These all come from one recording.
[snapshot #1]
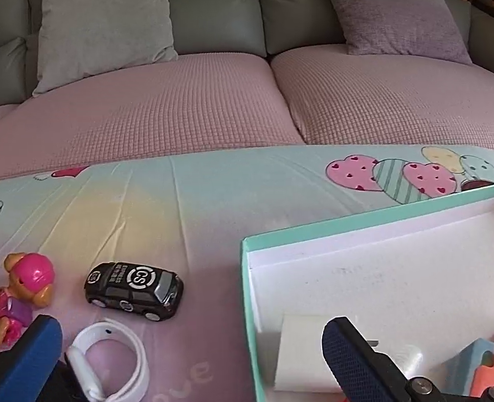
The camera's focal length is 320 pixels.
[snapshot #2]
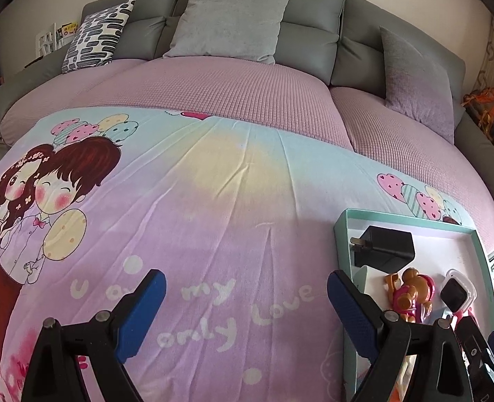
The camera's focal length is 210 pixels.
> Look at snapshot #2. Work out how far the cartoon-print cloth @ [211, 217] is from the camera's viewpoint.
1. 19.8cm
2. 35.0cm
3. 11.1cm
1. 19.8cm
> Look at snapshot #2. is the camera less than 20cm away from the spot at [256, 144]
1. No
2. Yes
1. No
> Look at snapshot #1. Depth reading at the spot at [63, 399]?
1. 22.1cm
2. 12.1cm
2. 12.1cm
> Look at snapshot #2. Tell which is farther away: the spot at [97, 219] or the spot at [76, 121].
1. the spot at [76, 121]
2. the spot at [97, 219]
1. the spot at [76, 121]
